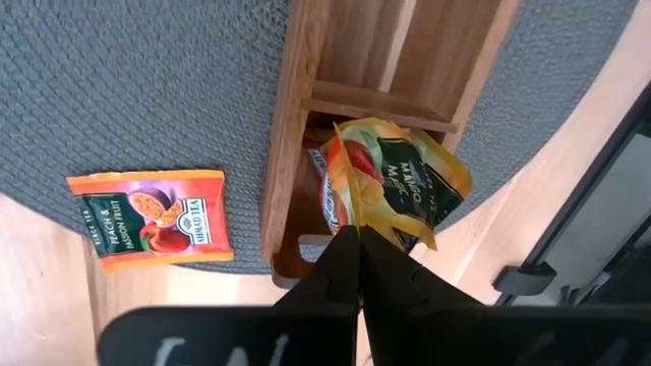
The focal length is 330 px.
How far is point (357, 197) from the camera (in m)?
0.12
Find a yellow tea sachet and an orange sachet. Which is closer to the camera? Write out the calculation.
Yellow tea sachet: at (408, 188), depth ~ 13.2 cm
Orange sachet: at (151, 216), depth ~ 18.5 cm
Depths: 13.2 < 18.5
Closer to the camera: yellow tea sachet
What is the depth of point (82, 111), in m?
0.15
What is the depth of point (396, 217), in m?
0.13
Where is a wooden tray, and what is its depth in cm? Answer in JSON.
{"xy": [290, 153], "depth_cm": 13.4}
